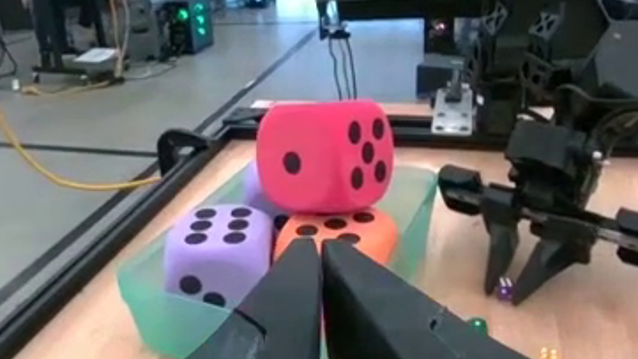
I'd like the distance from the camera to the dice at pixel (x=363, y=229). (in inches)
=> Roughly 16.0 inches
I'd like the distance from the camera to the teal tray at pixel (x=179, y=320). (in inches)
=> Roughly 15.3 inches
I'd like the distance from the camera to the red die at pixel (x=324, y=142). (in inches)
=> Roughly 15.6 inches
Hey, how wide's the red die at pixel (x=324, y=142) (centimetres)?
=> Roughly 10.3 centimetres
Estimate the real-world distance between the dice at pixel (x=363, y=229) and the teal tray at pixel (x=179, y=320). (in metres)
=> Roughly 0.142 metres
